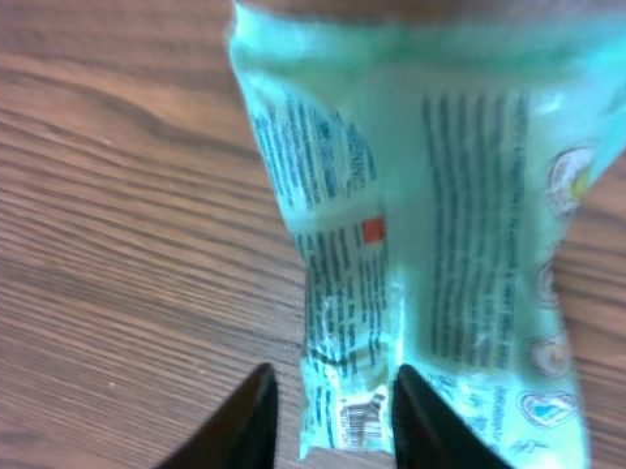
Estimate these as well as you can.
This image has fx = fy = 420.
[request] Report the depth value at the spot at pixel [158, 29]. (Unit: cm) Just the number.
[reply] 11.5
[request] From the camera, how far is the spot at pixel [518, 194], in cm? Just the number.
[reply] 9.8
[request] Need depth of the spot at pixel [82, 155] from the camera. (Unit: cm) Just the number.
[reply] 13.6
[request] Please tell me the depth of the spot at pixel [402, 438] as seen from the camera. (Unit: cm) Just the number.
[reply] 8.2
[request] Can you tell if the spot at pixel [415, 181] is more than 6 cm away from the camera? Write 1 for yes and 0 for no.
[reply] 1
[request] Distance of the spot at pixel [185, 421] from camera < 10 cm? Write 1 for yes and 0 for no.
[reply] 0
